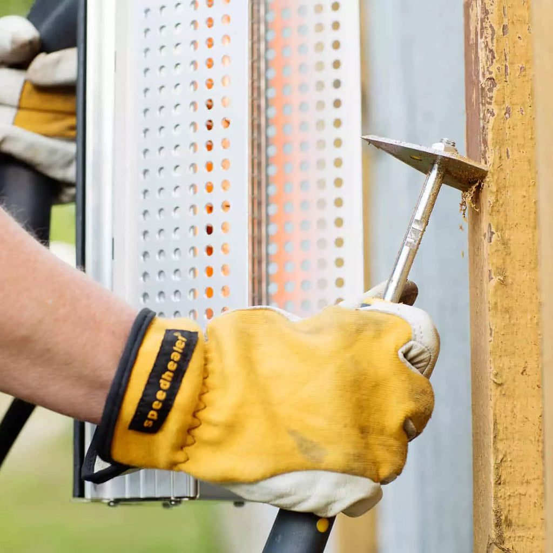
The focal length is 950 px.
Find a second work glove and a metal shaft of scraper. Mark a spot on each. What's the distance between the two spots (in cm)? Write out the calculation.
Second work glove: at (275, 402), depth ≈ 48.7 cm
Metal shaft of scraper: at (415, 233), depth ≈ 54.2 cm
Offset across the image ≈ 11.9 cm
Depth offset = 54.2 - 48.7 = 5.5 cm
Distance = √(offset across the image² + depth offset²) = √(11.9² + 5.5²) = 13.1 cm
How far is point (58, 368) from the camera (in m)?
0.468
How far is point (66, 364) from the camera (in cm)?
46.8
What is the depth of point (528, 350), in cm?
52.0
